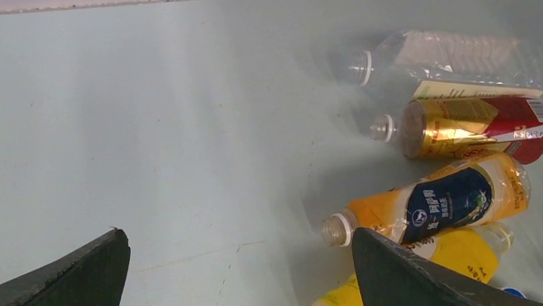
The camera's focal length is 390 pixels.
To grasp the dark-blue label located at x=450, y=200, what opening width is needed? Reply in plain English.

From the image, the width of the dark-blue label located at x=450, y=200 is estimated at 4.6 centimetres.

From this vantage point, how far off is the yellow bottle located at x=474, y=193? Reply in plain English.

Measured from the camera, the yellow bottle located at x=474, y=193 is 36.4 centimetres away.

